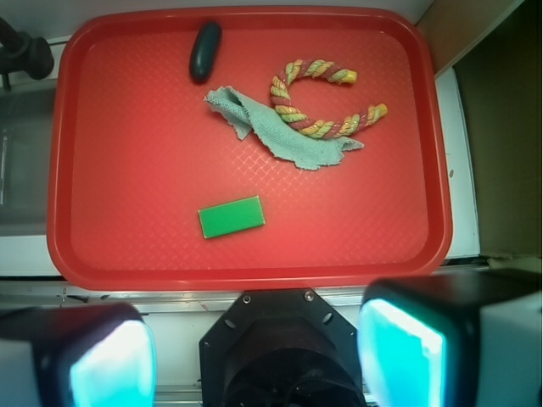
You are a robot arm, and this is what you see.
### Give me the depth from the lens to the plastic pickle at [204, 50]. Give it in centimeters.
Depth: 27.0 cm.

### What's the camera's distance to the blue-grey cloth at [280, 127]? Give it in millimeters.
The depth is 263 mm.

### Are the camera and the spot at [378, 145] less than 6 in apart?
No

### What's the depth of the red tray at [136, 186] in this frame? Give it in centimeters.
That's 27.4 cm.

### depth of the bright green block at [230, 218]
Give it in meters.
I'd say 0.267 m.

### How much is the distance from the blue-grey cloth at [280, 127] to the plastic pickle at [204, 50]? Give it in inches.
roughly 4.3 in

